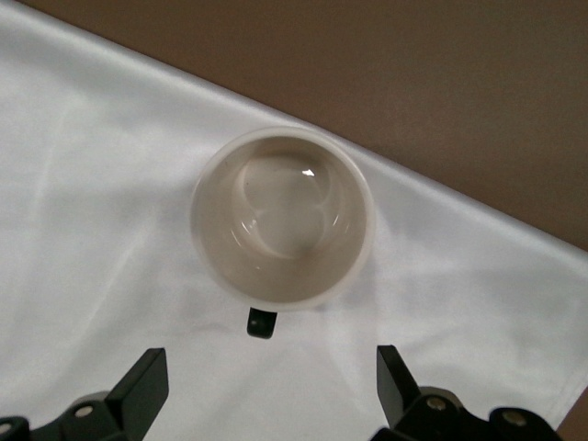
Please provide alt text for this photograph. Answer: An empty off-white mug with a dark handle rests on a shiny white cloth, viewed from above between two black gripper fingers.
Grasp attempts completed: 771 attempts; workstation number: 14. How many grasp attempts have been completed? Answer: 771 attempts.
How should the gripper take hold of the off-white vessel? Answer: Gently, by the rim or handle.
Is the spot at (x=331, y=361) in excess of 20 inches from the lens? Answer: No.
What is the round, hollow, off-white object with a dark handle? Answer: It is a mug.
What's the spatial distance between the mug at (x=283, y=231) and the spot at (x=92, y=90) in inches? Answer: 6.7
